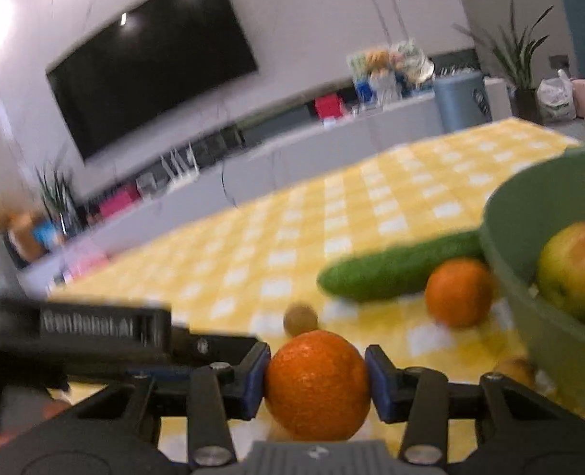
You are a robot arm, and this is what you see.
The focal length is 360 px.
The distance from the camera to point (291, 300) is 32.0 cm.
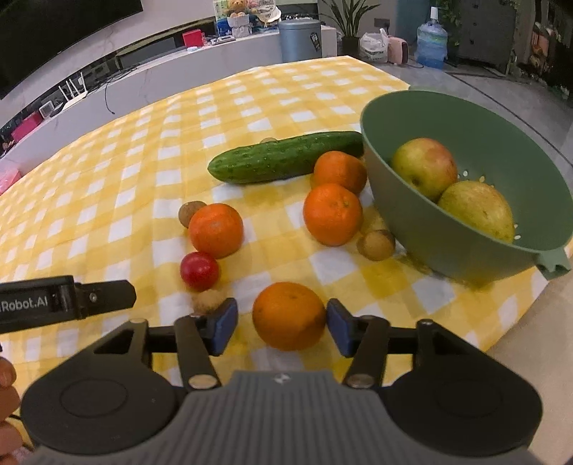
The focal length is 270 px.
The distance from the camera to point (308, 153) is 23.8 cm.
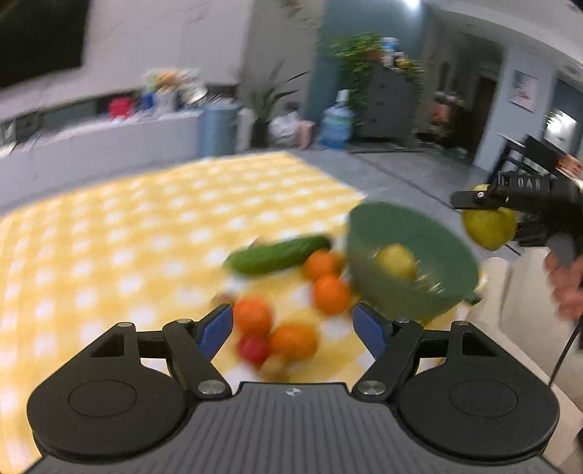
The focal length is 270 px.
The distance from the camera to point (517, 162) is 186.8 cm.
